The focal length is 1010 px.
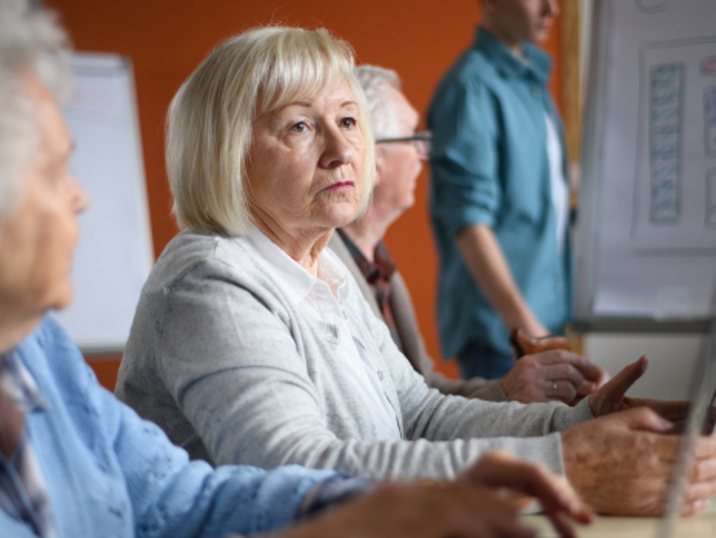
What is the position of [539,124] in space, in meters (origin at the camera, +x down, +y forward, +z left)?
(-0.43, 2.96, -0.54)

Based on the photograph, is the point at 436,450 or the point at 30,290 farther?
the point at 436,450

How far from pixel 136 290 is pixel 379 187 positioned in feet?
6.74

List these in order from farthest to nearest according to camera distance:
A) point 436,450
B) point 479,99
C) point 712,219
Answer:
point 479,99 → point 712,219 → point 436,450

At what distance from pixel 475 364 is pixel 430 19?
1972 mm

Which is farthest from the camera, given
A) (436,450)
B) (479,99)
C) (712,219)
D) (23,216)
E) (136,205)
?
(136,205)

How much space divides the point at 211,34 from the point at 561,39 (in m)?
1.55

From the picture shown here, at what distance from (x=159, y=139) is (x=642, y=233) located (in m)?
2.80

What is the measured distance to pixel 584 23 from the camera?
4325 mm

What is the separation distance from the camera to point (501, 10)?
2987 mm

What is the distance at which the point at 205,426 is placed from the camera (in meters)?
1.14

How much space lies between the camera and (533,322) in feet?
8.90

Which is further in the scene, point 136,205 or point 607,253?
point 136,205

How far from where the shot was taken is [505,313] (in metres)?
2.72

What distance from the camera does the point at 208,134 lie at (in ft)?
4.65

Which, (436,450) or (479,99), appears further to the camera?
(479,99)

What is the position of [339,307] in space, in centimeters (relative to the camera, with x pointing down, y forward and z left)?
(6, 145, 3)

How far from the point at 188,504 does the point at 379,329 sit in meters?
0.74

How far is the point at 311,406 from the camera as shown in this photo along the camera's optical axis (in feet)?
3.80

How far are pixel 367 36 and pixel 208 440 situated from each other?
349cm

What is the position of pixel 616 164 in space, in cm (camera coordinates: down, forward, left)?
(-22, 213, -55)

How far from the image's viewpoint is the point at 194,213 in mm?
1410

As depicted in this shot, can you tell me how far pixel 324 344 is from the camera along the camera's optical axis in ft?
4.42
